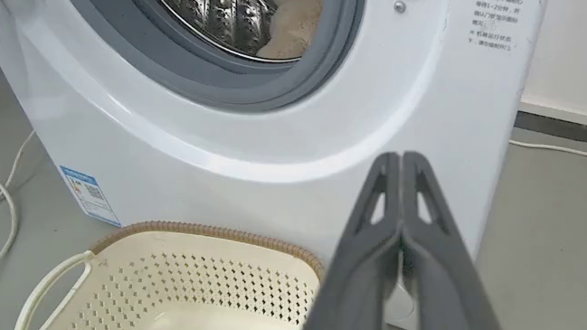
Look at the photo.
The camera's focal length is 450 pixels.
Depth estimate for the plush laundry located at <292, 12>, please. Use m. 0.63 m
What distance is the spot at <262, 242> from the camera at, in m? 0.56 m
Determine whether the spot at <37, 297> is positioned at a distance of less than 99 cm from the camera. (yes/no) yes
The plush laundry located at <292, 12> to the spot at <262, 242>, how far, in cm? 32 cm
